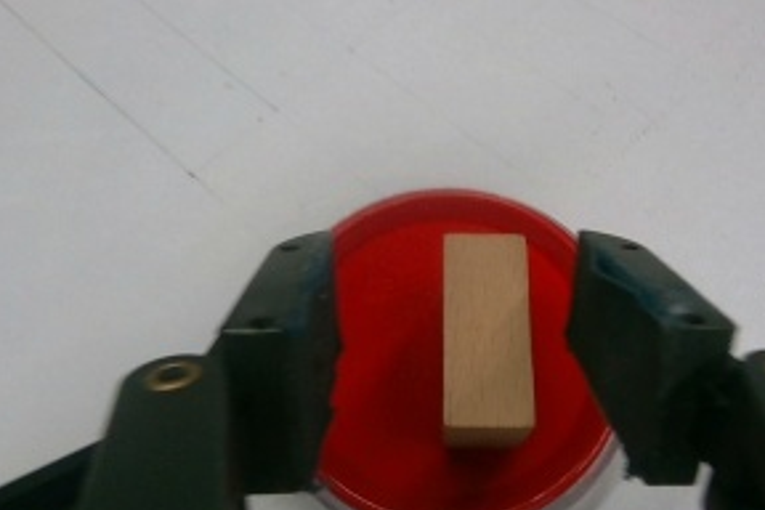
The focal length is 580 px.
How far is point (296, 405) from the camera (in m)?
0.076
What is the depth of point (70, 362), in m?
0.140
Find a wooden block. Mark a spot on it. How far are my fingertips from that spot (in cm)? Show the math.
Where the fingertips would meet: pixel (450, 291), depth: about 10.8 cm
Wooden block: pixel (487, 338), depth: about 9.8 cm
Ahead = object depth - fingertip depth = 9.8 - 10.8 = -1.0 cm
Right of the fingertips: about 0.6 cm
Down from the fingertips: about 0.8 cm
Distance = sqrt(ahead^2 + right^2 + down^2) = sqrt((-1.0)^2 + 0.6^2 + 0.8^2) = 1.4 cm
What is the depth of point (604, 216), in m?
0.149
